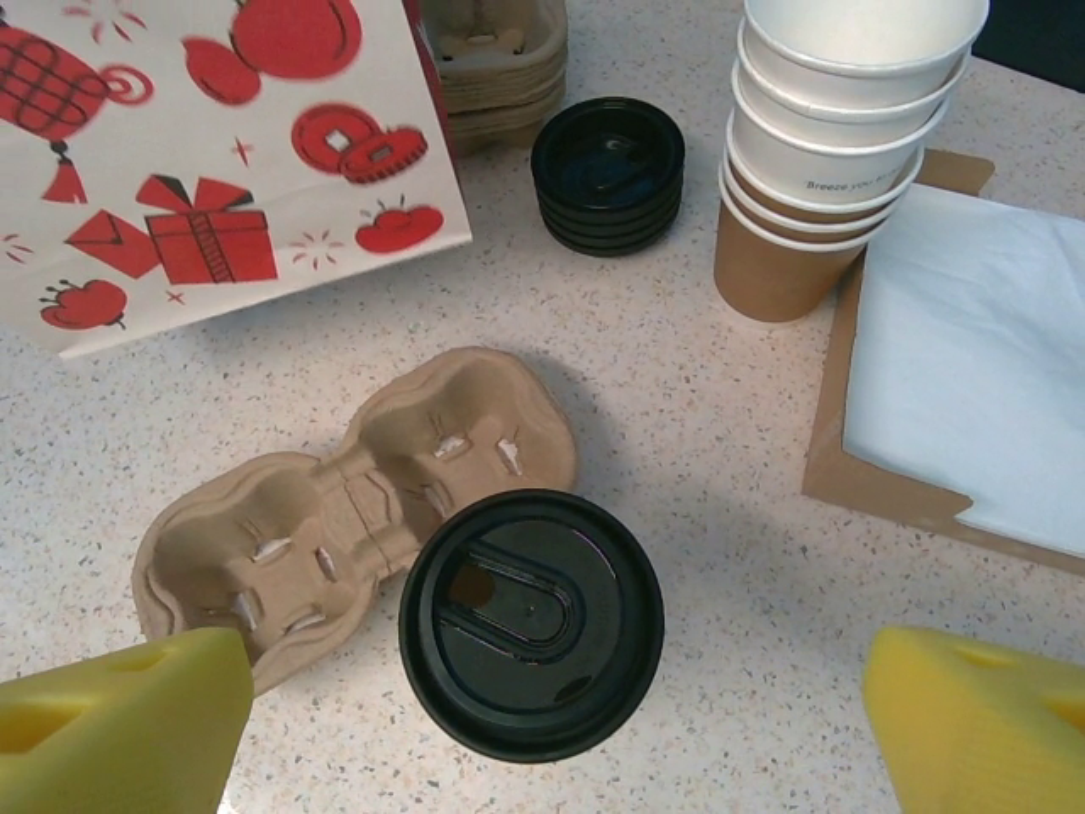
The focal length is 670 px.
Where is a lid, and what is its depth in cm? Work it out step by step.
Location: (533, 606)
Opposite edges: (400, 626), (663, 626)
Size in pixels = 663 − 400 = 263 px
Real size ≈ 8.6 cm
Distance = focal length × real size ÷ size in pixels = 670 × 8.6 ÷ 263 = 21.9 cm
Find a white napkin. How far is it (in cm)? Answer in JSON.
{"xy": [967, 390], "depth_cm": 33.9}
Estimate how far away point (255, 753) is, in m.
0.306
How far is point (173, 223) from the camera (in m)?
0.266
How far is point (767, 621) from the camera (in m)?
0.322
